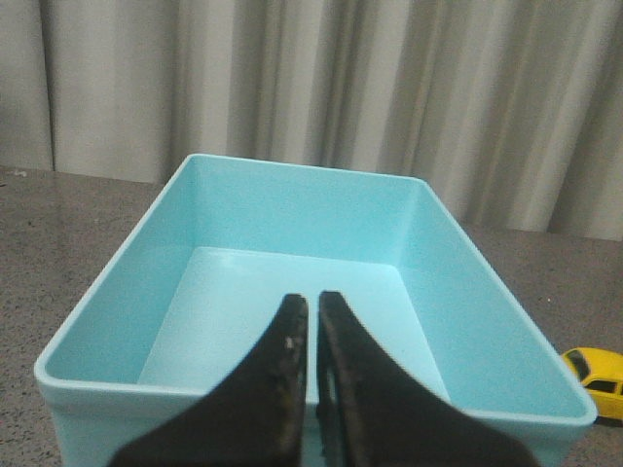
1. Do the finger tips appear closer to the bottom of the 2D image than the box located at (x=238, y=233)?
Yes.
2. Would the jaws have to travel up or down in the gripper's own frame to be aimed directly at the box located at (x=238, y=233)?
Down.
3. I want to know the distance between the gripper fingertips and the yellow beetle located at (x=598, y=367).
32.3 cm.
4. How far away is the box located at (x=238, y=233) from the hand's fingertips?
39.4 cm.
